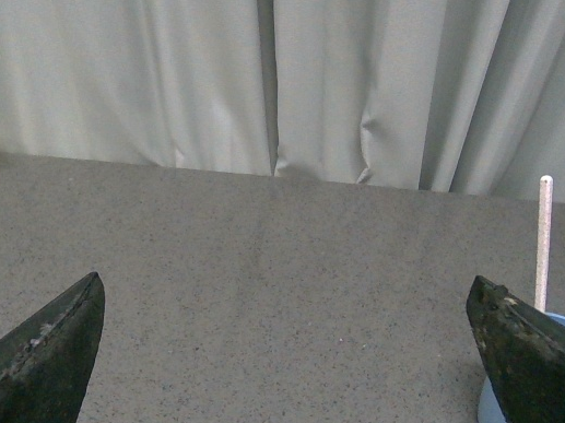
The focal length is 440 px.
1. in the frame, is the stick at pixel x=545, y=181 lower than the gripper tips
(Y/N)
N.
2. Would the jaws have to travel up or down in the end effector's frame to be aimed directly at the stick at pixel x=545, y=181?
Shift down.
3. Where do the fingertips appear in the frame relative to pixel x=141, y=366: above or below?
In the frame, the fingertips are above pixel x=141, y=366.
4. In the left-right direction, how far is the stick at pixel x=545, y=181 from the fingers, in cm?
Estimate: 19.4 cm right.
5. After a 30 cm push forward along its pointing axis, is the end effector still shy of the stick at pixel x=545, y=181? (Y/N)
N
